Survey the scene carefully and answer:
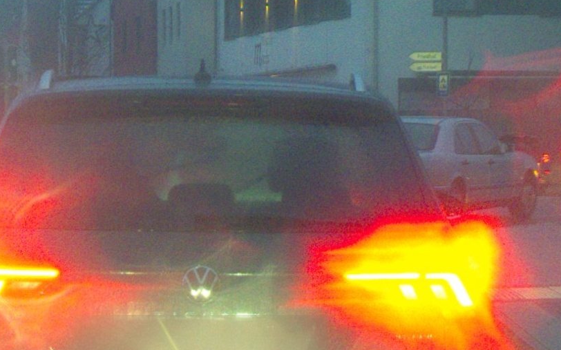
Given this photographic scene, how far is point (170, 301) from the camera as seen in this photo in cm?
648

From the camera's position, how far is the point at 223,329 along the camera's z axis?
6524 millimetres

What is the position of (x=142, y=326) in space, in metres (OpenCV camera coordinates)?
(-0.38, 0.42, 6.54)

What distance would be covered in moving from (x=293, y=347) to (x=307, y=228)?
0.33 m

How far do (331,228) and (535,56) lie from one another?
5813cm

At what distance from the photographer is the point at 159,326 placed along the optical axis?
6526mm

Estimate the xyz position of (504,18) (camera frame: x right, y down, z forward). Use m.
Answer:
(5.99, -4.17, 63.96)

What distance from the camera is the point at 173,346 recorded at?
6.50 meters

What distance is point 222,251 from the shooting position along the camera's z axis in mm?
6489

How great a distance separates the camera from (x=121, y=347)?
649 centimetres

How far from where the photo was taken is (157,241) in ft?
21.5

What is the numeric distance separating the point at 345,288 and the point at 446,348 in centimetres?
32

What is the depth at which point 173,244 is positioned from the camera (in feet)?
21.3

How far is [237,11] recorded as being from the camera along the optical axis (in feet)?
252

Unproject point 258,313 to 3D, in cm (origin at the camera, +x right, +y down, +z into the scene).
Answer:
(-6, 38, 651)
